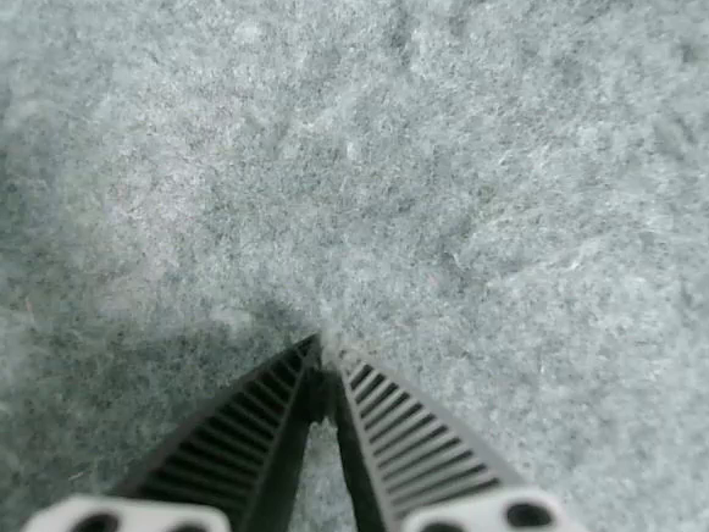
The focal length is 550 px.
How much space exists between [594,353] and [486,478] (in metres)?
0.083

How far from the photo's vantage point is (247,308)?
0.157m

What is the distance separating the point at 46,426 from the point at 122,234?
0.186 feet

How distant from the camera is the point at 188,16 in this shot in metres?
0.167

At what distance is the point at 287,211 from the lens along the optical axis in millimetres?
158

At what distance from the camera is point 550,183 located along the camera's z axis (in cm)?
15.6

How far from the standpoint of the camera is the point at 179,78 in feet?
0.543

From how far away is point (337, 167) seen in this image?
0.521 feet

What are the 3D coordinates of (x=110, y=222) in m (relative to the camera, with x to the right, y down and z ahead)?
(-0.072, -0.013, 0.162)

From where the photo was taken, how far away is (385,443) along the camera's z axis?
0.093 m

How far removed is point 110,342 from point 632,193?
15.4cm

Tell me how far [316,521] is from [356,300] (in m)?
0.060

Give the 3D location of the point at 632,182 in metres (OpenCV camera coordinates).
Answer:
(0.079, -0.024, 0.156)

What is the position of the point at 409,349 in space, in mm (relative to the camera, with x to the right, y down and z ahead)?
(16, 24, 158)

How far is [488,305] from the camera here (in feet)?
0.515

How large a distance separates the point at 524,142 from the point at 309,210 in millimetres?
65

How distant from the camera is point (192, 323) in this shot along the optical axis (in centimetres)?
15.7

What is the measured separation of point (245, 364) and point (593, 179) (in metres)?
0.112
